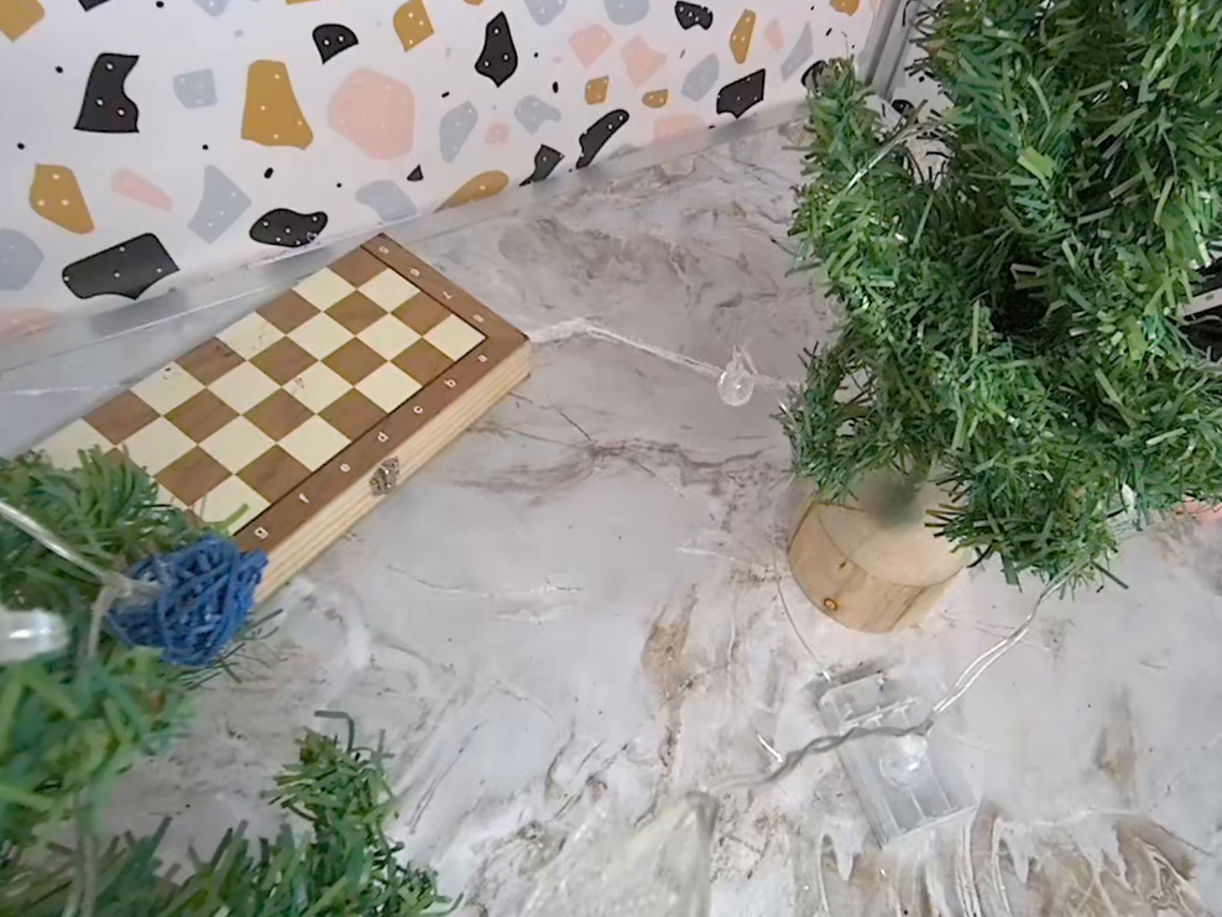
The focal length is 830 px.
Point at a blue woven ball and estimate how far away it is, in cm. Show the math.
Position in the image: (191, 604)
Edge pixels: (134, 568), (246, 622)
Apparent size = sqrt((246 - 134)**2 + (622 - 568)**2) = 124 px
Real size ~ 2.8 cm
Depth = focal length * real size / apparent size = 830 * 2.8 / 124 = 18.7 cm
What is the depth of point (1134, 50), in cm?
23.1
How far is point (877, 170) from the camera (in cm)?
29.2
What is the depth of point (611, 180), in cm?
66.0
